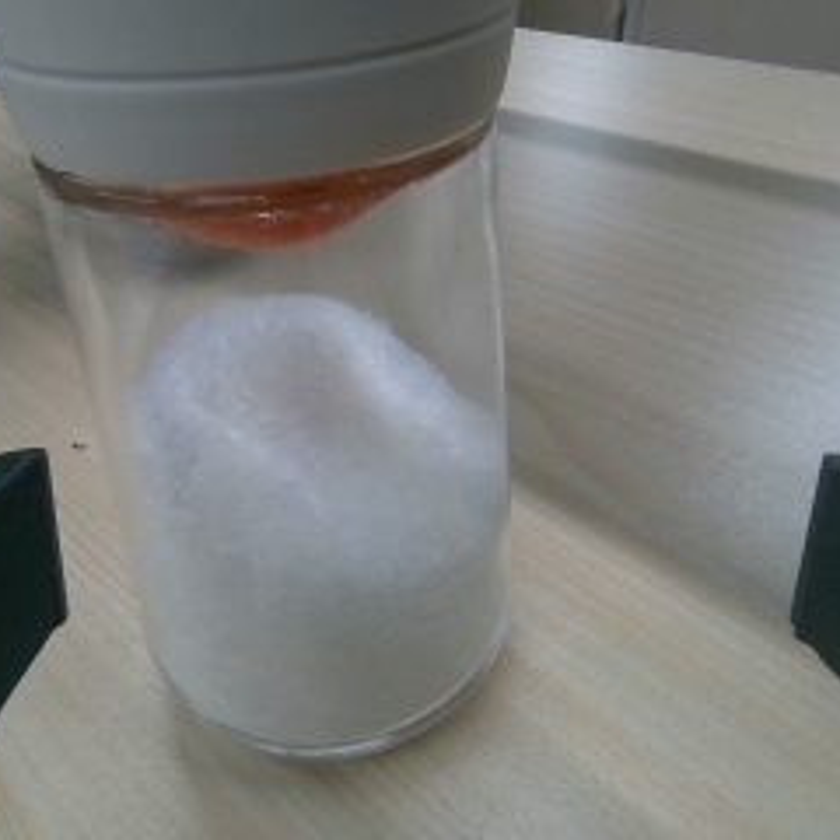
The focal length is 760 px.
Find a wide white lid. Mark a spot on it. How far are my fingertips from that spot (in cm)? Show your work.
Where the fingertips would meet: at (415, 478), depth ≈ 11.2 cm
Wide white lid: at (162, 92), depth ≈ 5.9 cm
Forward = object depth - fingertip depth = 5.9 - 11.2 = -5.3 cm
Right of the fingertips ≈ -2.4 cm
Down from the fingertips ≈ -3.4 cm
Total distance = √(forward² + right² + down²) = √((-5.3)² + (-2.4)² + (-3.4)²) = 6.7 cm
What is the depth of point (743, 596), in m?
0.148
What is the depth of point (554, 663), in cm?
13.9
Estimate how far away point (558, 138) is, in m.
0.332
